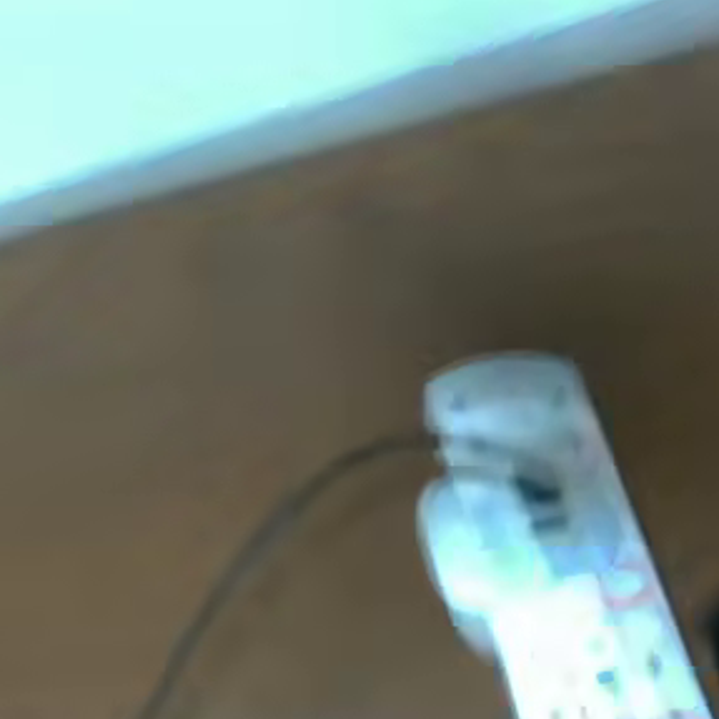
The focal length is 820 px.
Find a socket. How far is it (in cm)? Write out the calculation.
Location: (582, 632)
Edge pixels: (465, 637), (652, 565)
Apparent span = sqrt((652 - 465)^2 + (637 - 565)^2) = 200 px
Physical span: about 8.0 cm
Depth = focal length * physical span / apparent span = 820 * 8.0 / 200 = 32.8 cm
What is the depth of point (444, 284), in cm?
41.6
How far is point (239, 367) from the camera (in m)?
0.426
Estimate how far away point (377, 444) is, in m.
0.386
